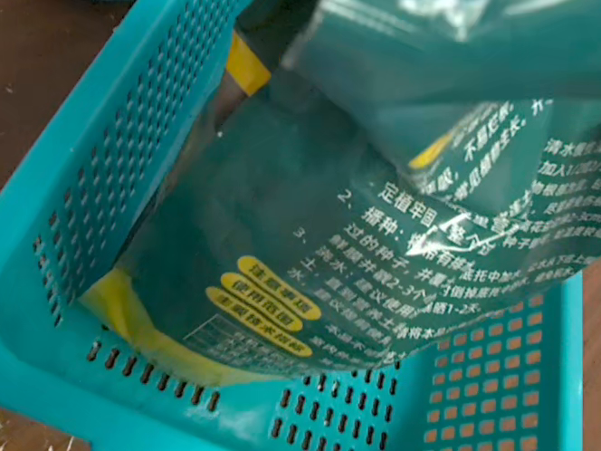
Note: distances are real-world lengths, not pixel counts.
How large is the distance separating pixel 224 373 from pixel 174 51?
0.139m

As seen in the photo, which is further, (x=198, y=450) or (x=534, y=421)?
(x=534, y=421)

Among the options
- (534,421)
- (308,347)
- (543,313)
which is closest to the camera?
(308,347)

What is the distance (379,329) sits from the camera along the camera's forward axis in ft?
0.615

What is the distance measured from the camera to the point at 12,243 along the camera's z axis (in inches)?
8.19

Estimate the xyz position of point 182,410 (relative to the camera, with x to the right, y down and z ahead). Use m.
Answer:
(-0.055, 0.083, 0.316)

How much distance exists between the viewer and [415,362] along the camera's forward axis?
0.370 metres

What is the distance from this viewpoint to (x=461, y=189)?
14.4 centimetres

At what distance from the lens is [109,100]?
0.234m

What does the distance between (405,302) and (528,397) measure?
0.151 m

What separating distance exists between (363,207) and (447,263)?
0.094 feet

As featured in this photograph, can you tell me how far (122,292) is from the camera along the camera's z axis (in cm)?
27.6

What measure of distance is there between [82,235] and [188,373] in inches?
3.03

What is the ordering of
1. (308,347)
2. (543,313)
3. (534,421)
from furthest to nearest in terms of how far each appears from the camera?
(543,313), (534,421), (308,347)

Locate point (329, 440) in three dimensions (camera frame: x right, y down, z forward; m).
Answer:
(0.018, 0.105, 0.335)

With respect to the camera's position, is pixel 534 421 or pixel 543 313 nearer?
pixel 534 421

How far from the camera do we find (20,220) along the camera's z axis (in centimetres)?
21.0

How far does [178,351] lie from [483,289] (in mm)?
144

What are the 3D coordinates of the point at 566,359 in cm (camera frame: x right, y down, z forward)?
(12.7, 5.9, 28.3)

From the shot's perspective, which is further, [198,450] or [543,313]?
[543,313]

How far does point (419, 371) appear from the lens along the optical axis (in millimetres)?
365

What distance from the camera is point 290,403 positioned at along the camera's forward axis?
1.102ft

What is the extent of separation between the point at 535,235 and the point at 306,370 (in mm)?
106
